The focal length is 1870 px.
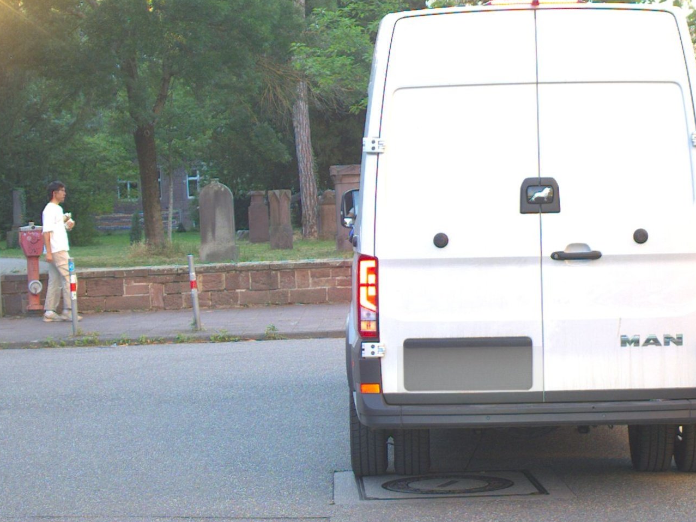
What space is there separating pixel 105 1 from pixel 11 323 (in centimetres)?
2258

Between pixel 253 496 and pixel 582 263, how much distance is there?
2.27 metres

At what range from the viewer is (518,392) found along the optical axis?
9422 mm

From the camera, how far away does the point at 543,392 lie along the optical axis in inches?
371

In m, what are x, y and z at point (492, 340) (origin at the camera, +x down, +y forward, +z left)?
(0.40, 9.41, -0.73)

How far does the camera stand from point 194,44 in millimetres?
45040

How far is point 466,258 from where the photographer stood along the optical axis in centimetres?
942

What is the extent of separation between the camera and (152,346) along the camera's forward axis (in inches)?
881

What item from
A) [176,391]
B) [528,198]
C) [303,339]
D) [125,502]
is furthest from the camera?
[303,339]

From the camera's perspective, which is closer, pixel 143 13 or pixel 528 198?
pixel 528 198

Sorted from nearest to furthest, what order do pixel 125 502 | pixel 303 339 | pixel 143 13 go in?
pixel 125 502 < pixel 303 339 < pixel 143 13

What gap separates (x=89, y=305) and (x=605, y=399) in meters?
17.4

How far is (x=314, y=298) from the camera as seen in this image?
25.9 meters

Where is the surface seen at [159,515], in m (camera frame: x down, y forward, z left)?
(1.28, 9.50, 0.95)

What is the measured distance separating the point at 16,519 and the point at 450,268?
2.53 metres

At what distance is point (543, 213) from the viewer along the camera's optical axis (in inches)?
368

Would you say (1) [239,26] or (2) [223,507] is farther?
(1) [239,26]

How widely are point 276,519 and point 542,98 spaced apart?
249 cm

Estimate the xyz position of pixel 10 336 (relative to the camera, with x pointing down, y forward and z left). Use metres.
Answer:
(0.94, 23.61, 4.25)

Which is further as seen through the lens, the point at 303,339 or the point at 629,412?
the point at 303,339

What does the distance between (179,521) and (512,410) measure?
68.8 inches

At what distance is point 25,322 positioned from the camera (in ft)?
82.8

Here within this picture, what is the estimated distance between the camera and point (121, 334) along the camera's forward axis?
23157 mm
